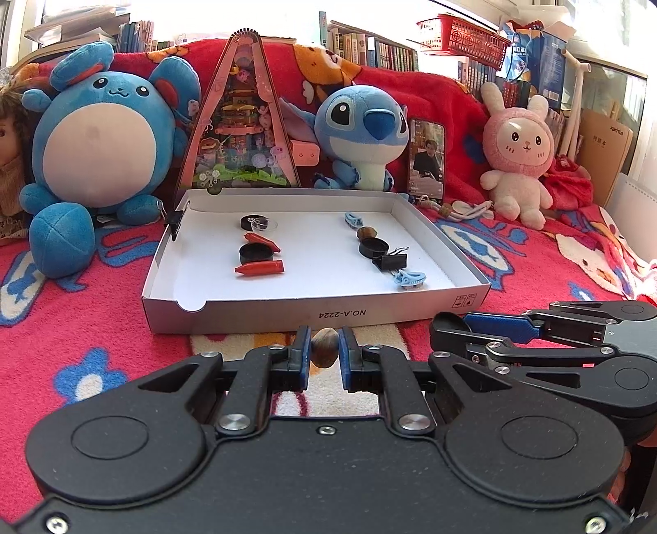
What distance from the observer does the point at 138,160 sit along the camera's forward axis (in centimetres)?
29.2

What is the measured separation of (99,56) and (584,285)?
74.8 cm

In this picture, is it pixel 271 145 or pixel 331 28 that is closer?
pixel 271 145

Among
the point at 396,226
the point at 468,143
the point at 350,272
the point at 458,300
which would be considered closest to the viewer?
the point at 458,300

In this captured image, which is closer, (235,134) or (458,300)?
(458,300)

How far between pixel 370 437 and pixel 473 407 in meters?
0.026

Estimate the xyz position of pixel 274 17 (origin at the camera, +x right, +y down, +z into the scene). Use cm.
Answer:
(-10.9, -50.6, 49.2)

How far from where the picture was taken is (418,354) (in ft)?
0.747

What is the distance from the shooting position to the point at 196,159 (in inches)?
14.22

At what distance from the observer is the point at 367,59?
1.638 ft

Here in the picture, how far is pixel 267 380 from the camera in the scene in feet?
0.264

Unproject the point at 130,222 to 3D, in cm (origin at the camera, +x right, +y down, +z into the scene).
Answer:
(-24.8, -4.6, 32.9)

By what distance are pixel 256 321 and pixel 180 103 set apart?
303 millimetres

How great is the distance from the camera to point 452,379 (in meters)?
0.078

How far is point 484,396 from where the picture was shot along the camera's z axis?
0.211ft

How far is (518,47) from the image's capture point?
530mm

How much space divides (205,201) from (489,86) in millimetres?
622

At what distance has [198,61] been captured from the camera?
359 millimetres

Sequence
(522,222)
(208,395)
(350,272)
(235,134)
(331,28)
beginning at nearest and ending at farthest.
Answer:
1. (208,395)
2. (350,272)
3. (235,134)
4. (331,28)
5. (522,222)

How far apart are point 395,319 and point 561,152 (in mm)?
741

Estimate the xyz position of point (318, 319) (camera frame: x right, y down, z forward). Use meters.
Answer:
(-0.006, 0.045, 0.226)

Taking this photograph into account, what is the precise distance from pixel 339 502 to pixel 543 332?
0.615 feet

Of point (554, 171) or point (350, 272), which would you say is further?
point (554, 171)
